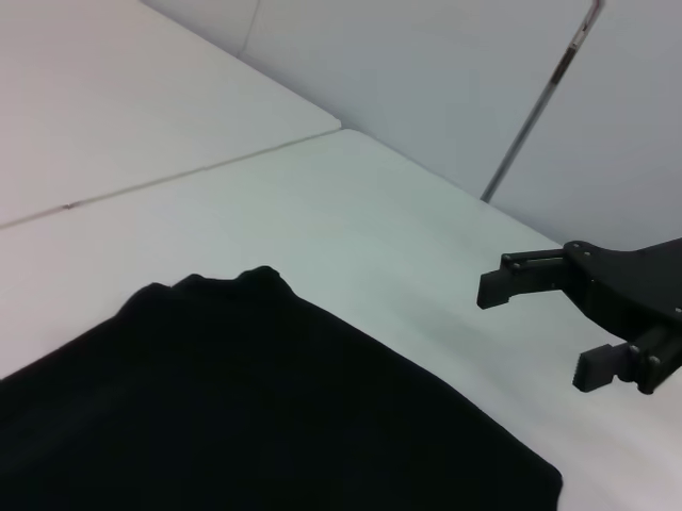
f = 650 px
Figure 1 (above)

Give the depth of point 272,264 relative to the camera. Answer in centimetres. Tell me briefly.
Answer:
Approximately 48.7 cm.
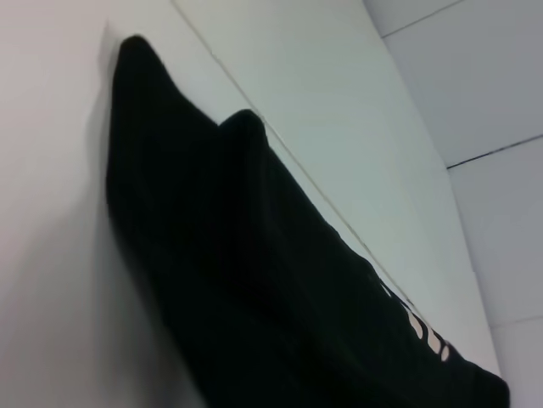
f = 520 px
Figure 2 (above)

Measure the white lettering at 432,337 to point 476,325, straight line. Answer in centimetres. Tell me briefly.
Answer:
About 44.4 cm.
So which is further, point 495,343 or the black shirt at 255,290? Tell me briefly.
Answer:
Probably point 495,343.
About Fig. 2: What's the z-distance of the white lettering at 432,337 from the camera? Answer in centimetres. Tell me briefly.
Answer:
44.4 cm, roughly.
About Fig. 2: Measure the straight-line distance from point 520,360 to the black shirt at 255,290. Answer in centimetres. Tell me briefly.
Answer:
Estimated: 81.7 cm.
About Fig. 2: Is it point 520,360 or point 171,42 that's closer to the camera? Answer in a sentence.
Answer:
Point 171,42 is in front.
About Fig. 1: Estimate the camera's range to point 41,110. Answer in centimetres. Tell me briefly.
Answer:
53.6 cm or so.
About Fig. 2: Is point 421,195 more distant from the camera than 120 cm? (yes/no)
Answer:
No
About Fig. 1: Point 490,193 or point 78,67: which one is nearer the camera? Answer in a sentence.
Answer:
Point 78,67 is nearer the lens.
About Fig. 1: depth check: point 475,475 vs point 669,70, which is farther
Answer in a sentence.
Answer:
Point 669,70 is more distant.
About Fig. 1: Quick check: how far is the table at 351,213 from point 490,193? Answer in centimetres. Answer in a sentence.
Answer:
My estimate is 26.6 cm.
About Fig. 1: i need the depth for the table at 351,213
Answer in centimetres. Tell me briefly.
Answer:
Estimated at 62.2 cm.
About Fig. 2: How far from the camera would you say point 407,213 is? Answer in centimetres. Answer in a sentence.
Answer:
I'd say 66.2 cm.
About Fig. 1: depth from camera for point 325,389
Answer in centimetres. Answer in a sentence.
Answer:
The depth is 37.9 cm.
